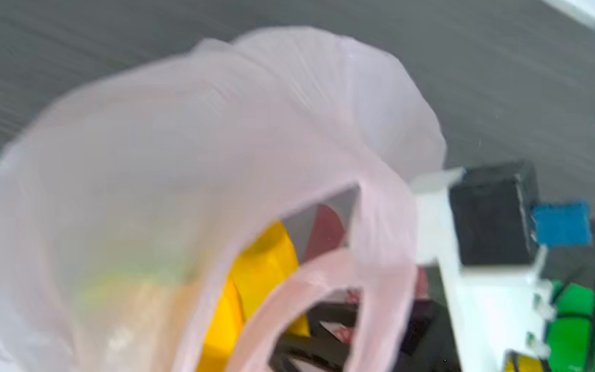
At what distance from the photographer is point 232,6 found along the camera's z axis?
1.336ft

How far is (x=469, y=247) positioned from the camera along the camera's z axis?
18.1 centimetres

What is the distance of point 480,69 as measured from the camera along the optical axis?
500 mm

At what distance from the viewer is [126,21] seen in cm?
36.9

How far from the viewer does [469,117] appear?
19.00 inches

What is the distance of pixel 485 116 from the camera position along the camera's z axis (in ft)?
1.612

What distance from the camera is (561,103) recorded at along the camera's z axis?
536mm

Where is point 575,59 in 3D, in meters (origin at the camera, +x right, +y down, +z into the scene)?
(0.300, -0.127, 0.557)

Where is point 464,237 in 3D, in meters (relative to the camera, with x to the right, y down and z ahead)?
(0.061, 0.018, 0.181)

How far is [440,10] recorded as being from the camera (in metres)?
0.494

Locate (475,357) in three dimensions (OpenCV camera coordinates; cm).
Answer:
(6.8, 6.2, 18.7)

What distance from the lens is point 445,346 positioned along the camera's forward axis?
0.218 meters
